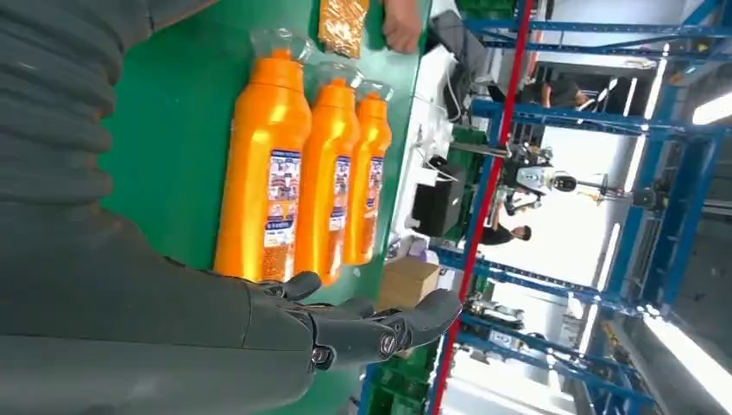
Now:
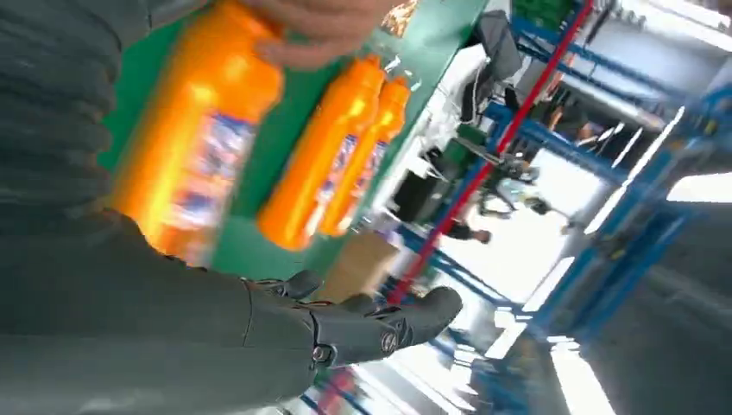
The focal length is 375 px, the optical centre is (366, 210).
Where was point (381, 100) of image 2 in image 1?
[359, 117]
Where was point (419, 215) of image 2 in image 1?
[445, 227]
